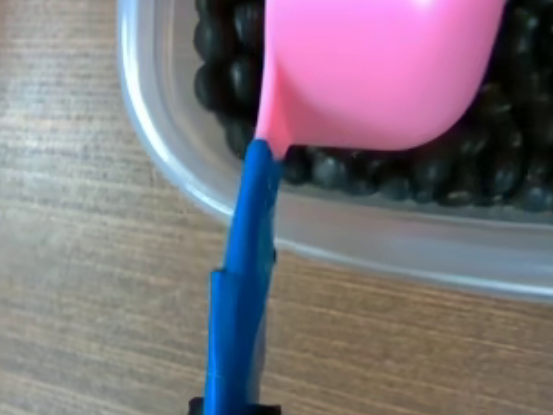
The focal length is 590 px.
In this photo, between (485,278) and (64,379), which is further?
(64,379)

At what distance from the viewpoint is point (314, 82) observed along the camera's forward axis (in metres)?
0.114

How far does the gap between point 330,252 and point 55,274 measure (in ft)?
0.417

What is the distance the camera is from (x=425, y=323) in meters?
0.176

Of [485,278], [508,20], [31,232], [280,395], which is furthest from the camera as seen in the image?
[31,232]

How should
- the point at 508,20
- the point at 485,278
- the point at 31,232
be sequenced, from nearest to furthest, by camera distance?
1. the point at 485,278
2. the point at 508,20
3. the point at 31,232

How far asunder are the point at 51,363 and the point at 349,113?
5.81 inches

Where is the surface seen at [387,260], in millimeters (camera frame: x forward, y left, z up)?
(111, -20, -10)

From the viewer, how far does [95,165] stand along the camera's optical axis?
19.9 cm

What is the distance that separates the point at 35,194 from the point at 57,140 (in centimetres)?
2.1

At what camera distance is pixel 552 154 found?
13.7cm

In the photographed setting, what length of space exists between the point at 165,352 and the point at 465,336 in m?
0.095

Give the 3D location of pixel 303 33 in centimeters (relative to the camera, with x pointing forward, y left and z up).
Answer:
(11.1, -0.5, 3.2)

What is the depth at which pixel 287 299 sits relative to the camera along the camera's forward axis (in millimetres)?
185

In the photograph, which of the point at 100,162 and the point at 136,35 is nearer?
the point at 136,35

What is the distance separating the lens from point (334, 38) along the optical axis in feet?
0.367

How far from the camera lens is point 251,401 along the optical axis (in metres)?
0.079

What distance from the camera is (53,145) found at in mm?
203

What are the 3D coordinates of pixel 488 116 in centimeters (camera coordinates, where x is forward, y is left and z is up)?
(14.1, -4.8, 2.1)

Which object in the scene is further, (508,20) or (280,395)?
(280,395)

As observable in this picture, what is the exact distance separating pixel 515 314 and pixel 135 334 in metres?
0.120

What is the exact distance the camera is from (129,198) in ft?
0.645

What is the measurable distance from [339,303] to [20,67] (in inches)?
5.44
